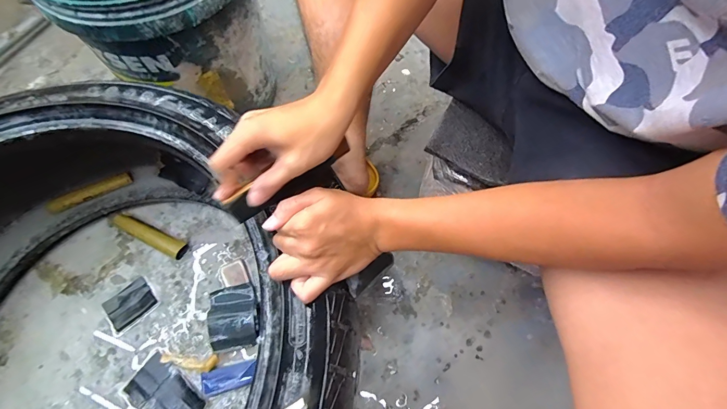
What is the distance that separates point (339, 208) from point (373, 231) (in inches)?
1.56

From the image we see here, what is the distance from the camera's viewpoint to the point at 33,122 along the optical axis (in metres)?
0.450

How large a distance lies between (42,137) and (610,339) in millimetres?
650

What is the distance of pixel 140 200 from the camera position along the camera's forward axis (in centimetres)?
63.8

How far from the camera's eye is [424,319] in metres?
0.573

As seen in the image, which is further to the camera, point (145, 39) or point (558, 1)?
point (145, 39)

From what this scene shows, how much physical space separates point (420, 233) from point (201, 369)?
43.2 cm

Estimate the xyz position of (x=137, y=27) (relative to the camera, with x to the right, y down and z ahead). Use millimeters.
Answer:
(-283, -222, 446)

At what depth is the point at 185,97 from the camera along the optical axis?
0.457m

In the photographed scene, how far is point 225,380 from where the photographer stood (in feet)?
1.726

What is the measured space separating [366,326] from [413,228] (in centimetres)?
29.2

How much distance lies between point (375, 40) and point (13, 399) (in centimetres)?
73.0

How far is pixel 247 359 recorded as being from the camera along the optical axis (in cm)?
54.0

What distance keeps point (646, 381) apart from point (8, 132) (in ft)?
2.293

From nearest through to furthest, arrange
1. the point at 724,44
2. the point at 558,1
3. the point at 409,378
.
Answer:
the point at 724,44
the point at 558,1
the point at 409,378

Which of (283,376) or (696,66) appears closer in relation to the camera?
(696,66)

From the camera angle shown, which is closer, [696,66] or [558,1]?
[696,66]

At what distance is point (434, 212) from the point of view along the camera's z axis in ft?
1.060

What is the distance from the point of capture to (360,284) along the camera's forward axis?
1.229 feet

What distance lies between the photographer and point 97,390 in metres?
0.541

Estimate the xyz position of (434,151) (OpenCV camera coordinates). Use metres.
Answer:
(0.089, -0.067, 0.450)

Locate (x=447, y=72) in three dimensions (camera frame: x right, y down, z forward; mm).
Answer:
(104, -164, 440)

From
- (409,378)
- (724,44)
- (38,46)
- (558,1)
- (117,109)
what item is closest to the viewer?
(724,44)
